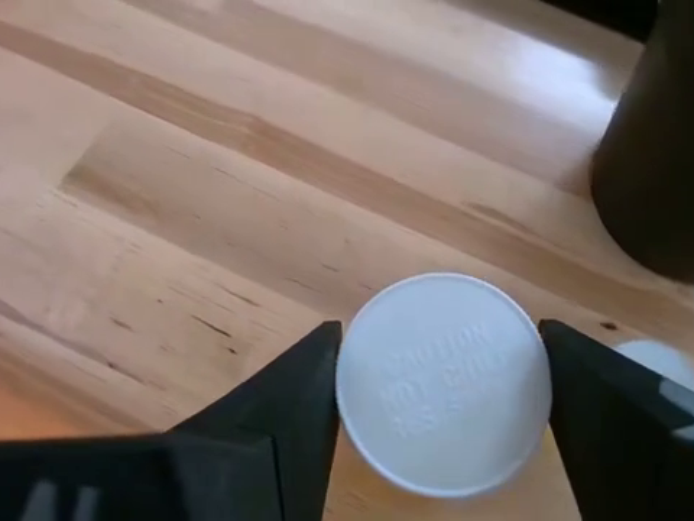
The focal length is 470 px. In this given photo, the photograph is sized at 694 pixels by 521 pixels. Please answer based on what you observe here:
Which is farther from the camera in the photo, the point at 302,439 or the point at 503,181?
the point at 503,181

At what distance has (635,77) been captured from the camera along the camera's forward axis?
0.474ft

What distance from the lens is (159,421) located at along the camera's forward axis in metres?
0.16

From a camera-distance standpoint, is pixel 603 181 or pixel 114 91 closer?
pixel 603 181

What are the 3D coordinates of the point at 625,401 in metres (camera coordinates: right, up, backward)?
(0.041, -0.021, -0.066)

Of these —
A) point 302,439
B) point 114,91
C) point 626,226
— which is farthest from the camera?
point 114,91

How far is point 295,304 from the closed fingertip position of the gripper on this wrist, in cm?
7.6

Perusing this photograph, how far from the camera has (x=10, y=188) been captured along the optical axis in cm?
19.3

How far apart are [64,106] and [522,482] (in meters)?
0.23

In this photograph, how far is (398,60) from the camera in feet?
0.68

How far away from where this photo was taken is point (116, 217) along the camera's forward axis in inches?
7.34

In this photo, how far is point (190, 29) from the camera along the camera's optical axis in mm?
217

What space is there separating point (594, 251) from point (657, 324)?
1.36 inches

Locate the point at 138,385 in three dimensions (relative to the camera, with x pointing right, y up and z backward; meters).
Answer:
(-0.068, -0.041, -0.164)

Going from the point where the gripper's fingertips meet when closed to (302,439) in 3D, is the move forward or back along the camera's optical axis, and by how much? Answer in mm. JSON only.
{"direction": "back", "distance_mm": 30}

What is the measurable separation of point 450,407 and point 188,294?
0.11 meters

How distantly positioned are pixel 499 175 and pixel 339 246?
70mm

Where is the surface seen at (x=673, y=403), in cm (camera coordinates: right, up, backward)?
(4.6, -2.0, -6.2)

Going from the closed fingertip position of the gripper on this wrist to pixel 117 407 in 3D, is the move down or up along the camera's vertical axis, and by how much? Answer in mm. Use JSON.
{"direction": "down", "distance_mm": 29}

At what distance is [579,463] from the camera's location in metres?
0.08

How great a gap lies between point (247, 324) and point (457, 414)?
0.10 metres

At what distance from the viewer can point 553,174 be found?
183 mm

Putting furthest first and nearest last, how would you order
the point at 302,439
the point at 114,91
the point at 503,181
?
the point at 114,91
the point at 503,181
the point at 302,439

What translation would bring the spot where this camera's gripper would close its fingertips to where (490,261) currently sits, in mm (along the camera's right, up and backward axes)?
(30, 18, -64)

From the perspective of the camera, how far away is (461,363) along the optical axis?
0.304 ft

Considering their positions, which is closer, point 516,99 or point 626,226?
point 626,226

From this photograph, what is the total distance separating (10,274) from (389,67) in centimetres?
16.5
